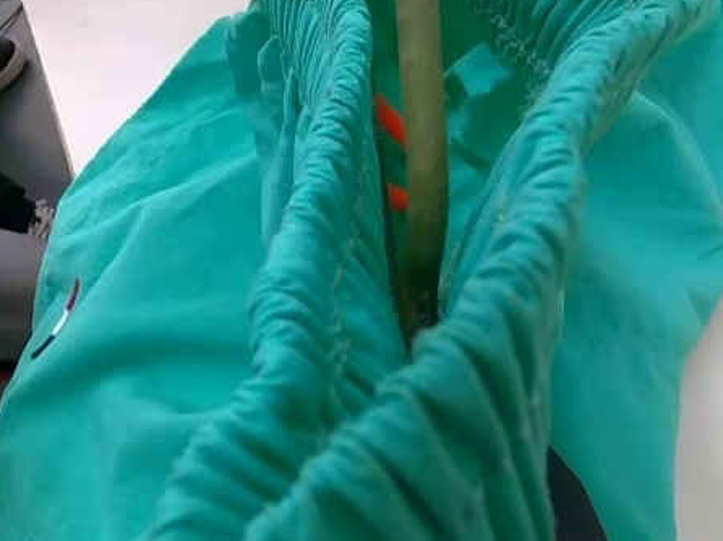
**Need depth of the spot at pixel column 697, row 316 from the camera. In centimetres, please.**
That's 15.6 centimetres.

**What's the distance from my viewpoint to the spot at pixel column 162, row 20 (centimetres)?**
30.5 centimetres, roughly.

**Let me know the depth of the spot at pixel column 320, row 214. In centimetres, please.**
Approximately 6.7 centimetres.

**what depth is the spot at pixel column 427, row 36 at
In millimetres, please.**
Roughly 80 millimetres from the viewpoint.

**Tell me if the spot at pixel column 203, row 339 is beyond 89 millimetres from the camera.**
Yep

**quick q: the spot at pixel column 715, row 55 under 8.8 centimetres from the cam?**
Nope

